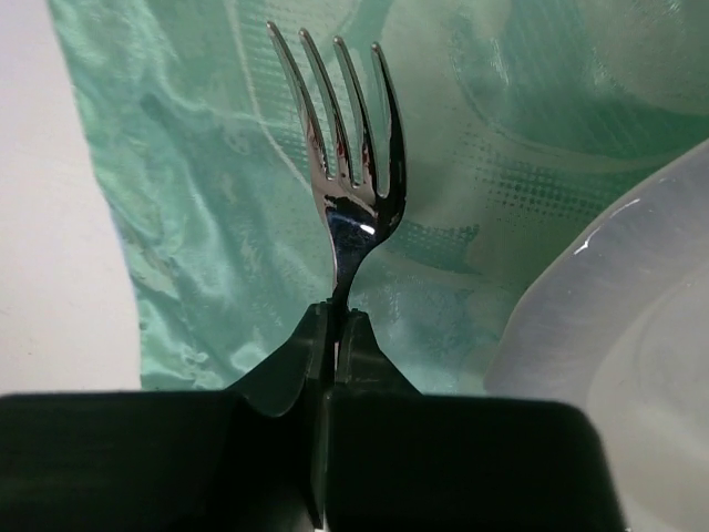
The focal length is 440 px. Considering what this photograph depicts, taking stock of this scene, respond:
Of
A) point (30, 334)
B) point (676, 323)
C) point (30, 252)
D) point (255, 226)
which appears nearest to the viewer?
point (676, 323)

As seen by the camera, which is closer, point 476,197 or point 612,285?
point 612,285

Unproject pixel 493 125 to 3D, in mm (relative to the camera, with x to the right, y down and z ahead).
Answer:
(39, -41, 122)

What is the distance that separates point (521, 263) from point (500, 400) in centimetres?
11.5

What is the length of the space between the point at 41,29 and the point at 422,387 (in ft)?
0.643

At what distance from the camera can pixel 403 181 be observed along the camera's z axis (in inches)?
4.82

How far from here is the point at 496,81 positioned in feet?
0.380

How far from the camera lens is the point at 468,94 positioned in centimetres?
12.0

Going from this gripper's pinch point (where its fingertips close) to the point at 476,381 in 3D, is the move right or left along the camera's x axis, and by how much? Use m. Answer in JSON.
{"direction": "right", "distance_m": 0.055}

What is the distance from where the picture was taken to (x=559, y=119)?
0.116 meters

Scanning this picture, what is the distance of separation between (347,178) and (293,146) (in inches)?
1.34

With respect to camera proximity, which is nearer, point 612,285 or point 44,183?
point 612,285

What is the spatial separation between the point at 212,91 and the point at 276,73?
0.025m

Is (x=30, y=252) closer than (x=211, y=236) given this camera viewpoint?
No

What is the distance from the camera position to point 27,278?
23.9 centimetres

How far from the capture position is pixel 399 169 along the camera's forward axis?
0.398ft

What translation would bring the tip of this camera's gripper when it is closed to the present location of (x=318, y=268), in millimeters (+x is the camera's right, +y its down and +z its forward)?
(-8, -17, 19)

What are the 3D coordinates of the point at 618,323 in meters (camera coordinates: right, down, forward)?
(0.081, 0.016, 0.133)

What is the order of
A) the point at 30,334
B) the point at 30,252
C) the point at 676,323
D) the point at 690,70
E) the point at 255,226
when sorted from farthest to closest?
the point at 30,334, the point at 30,252, the point at 255,226, the point at 676,323, the point at 690,70

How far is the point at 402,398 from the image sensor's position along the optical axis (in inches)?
1.36

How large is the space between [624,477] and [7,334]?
34.8 cm

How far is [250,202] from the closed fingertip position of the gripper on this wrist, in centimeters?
5.4

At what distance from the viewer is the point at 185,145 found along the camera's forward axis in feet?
0.514

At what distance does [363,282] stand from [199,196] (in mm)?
71

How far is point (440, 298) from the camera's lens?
15.8 centimetres

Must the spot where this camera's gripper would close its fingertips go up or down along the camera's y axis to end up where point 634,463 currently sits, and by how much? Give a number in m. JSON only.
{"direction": "down", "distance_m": 0.054}

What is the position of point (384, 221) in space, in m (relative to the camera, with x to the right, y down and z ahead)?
(0.009, -0.014, 0.123)
